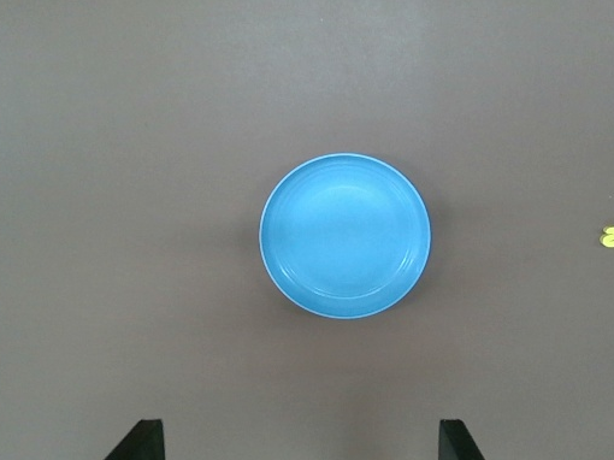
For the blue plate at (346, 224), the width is 20 cm.
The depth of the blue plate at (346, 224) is 55 cm.
